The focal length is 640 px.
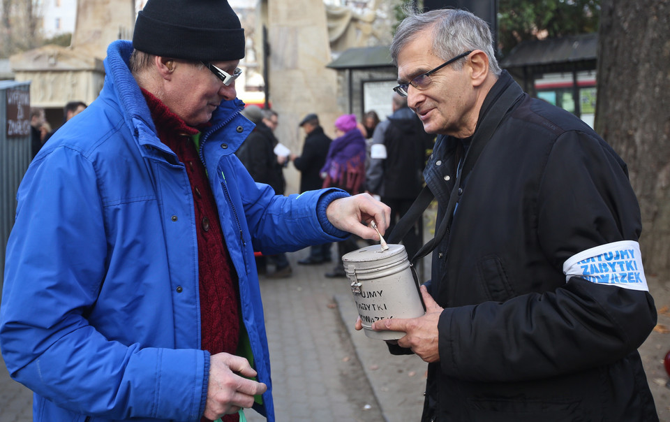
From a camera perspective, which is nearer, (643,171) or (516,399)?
(516,399)

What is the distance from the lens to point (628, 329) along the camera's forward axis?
1682mm

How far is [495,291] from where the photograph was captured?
1854mm

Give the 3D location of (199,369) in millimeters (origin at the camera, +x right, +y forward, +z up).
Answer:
(-354, 1685, -416)

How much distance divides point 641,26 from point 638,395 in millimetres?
4074

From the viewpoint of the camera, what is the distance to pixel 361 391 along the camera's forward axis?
5.05 m

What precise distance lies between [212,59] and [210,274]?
0.66 m

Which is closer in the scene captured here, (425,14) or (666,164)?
(425,14)

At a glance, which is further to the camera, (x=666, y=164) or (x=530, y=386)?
(x=666, y=164)

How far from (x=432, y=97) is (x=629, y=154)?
12.3ft

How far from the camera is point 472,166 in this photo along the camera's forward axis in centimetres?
195

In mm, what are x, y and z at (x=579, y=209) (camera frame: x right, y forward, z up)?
(647, 1701, 3)

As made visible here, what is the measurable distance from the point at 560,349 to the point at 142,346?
1.13 metres

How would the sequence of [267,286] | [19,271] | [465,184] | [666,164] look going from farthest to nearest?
[267,286]
[666,164]
[465,184]
[19,271]

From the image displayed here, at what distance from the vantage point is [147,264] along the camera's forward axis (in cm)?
178

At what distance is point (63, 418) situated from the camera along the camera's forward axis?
1.76m

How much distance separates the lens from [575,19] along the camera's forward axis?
1374 cm

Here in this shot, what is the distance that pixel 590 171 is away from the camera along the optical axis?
1742mm

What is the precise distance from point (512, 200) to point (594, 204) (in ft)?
0.71

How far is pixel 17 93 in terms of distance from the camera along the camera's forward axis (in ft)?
22.8

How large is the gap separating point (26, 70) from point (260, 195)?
1692 cm

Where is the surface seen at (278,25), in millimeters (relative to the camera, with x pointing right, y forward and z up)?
(-1344, 15375, 4432)

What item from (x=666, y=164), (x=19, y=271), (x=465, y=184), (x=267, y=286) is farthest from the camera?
(x=267, y=286)
